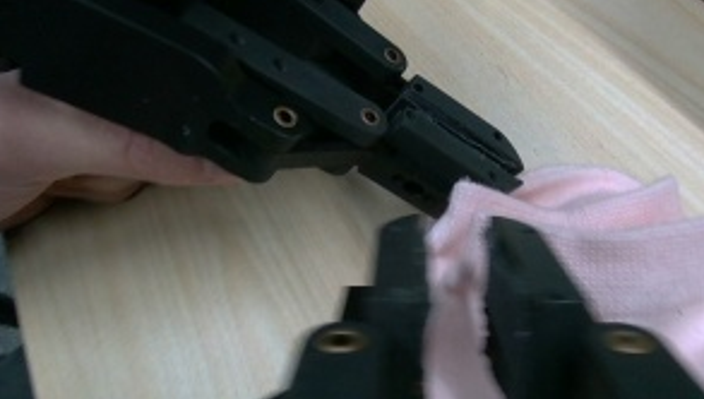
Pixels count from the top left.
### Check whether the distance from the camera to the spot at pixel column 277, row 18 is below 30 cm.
Yep

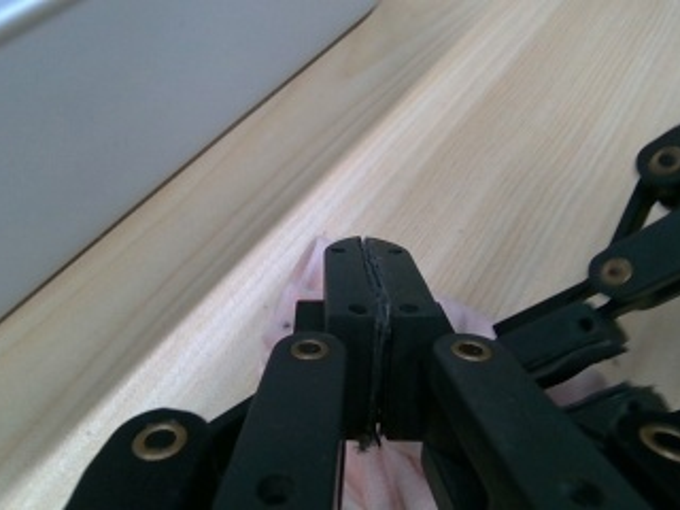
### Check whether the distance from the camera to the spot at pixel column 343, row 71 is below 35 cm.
Yep

